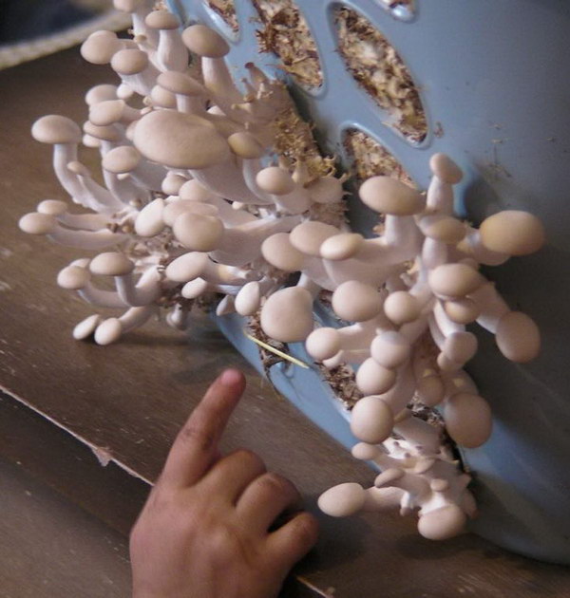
Length of the straight line joining pixel (499, 39) and the mushroom cap at (180, 140)?
1. 0.07 m 2. 0.14 m
2
Please tell me whether the yellow straw strand or pixel (499, 39) is farther from the camera.
1. pixel (499, 39) 2. the yellow straw strand
2
how far away is the mushroom cap at (180, 140) from the camera in this shot
1. 1.30 m 2. 0.85 m 3. 0.55 m
3
please estimate depth for pixel (16, 204)
1. 0.25 m 2. 0.89 m 3. 0.47 m 4. 0.13 m
2
What's the distance from my viewpoint to pixel (562, 368)?
1. 0.93 m 2. 0.58 m
2
In this image, is pixel (481, 171) over 0.8 m away from the camera?
1. No 2. Yes
1
what's the real distance the yellow straw strand at (276, 351) to pixel (481, 171)
1. 0.21 m 2. 0.37 m
1
